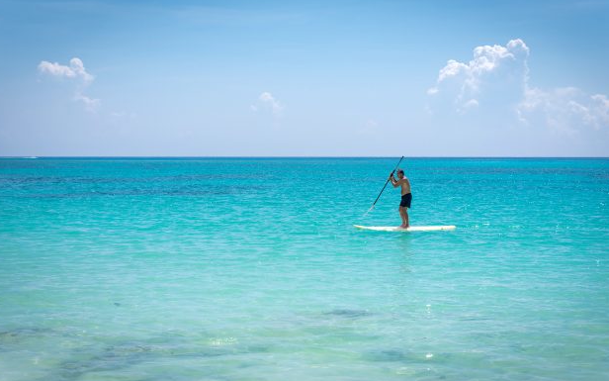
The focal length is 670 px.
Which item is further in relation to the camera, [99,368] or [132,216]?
[132,216]

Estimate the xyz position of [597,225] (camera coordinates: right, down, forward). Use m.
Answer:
(12.16, 1.44, 27.60)

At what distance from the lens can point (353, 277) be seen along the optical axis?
49.9 feet

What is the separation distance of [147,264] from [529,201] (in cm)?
3504

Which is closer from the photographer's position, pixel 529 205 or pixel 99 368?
pixel 99 368

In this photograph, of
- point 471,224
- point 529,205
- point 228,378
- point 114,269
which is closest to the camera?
point 228,378

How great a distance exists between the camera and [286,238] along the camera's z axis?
2284cm

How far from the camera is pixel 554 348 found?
9.32 m

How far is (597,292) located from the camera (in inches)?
520

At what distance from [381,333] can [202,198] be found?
40.2 meters

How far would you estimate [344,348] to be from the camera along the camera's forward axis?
9321mm

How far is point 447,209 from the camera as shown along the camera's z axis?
39.0 m

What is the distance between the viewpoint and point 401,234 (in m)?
24.5

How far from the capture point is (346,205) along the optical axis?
141 feet

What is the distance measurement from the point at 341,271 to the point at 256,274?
206 cm

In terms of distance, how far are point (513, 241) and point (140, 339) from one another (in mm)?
15241

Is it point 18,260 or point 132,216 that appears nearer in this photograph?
point 18,260

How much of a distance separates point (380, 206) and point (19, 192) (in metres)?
30.5

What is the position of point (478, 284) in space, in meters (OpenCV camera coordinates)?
(3.71, 2.00, 14.16)

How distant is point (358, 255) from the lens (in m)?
18.9

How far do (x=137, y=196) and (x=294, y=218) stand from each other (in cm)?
2354

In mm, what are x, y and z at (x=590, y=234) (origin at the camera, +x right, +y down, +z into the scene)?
(10392, 1580, 24161)

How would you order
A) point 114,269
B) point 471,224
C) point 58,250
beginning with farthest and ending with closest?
1. point 471,224
2. point 58,250
3. point 114,269
